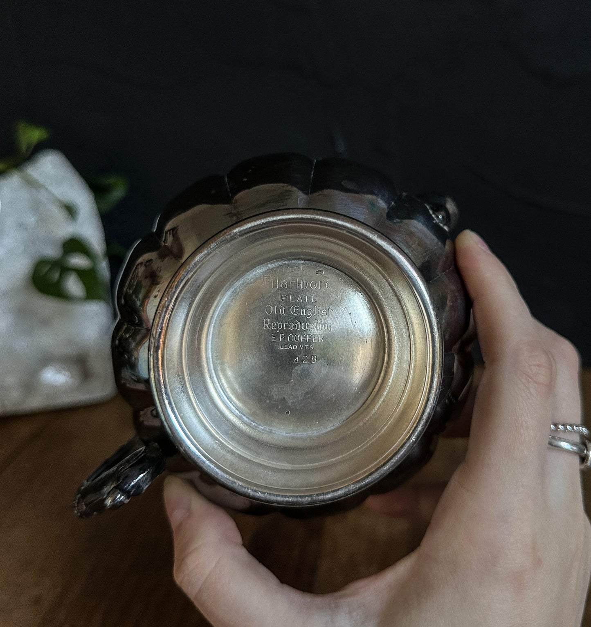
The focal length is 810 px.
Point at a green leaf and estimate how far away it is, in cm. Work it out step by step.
Location: (72, 274)
Opposite edges: (32, 271), (104, 276)
Apparent size = √((104 - 32)² + (276 - 271)²) = 72 px
Physical size ≈ 3.8 cm
Depth = focal length × physical size / apparent size = 810 × 3.8 / 72 = 42.8 cm
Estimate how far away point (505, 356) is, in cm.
36.4
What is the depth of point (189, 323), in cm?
36.9
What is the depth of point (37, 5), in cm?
46.2
